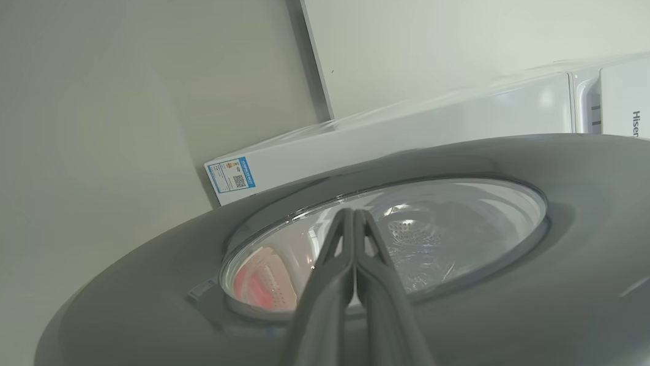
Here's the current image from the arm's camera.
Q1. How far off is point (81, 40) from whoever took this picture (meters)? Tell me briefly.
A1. 0.510 m, roughly.

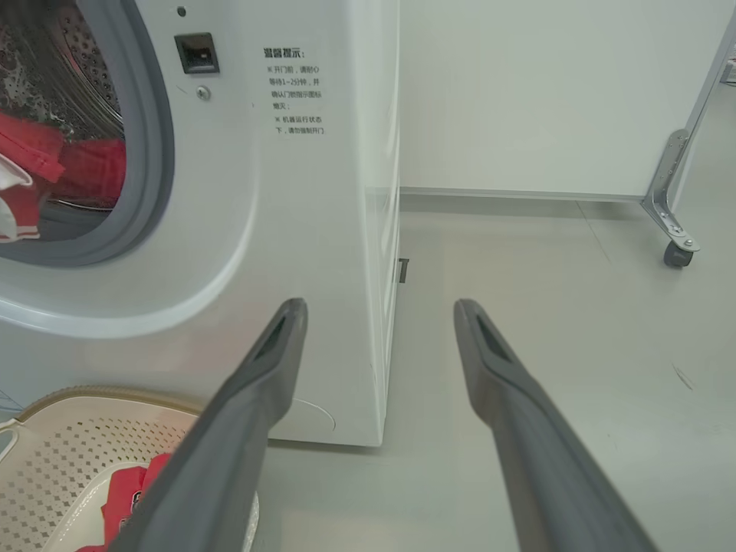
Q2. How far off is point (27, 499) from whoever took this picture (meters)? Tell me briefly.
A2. 0.376 m, roughly.

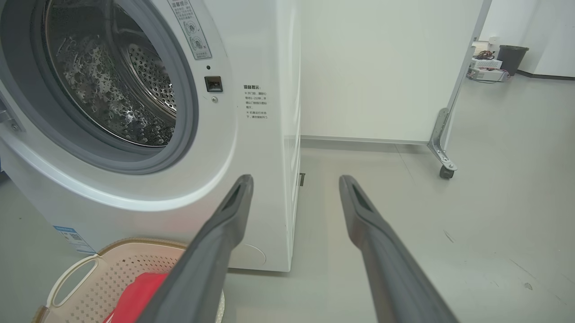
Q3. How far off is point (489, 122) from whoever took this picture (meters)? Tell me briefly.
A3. 1.241 m, roughly.

